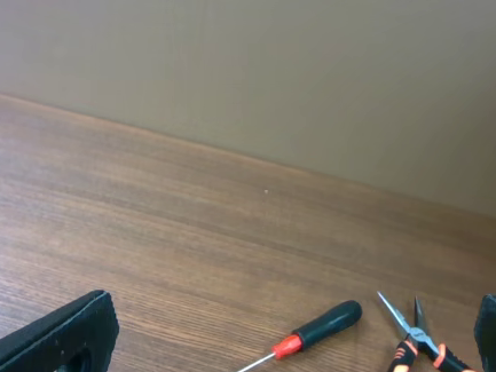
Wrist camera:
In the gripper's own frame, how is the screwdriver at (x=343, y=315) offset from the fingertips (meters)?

right by 0.041 m, then down by 0.181 m, then forward by 0.179 m

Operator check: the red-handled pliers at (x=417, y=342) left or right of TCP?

right

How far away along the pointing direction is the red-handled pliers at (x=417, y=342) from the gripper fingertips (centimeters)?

approximately 16.9 cm

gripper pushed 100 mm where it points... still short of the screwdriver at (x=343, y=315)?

yes

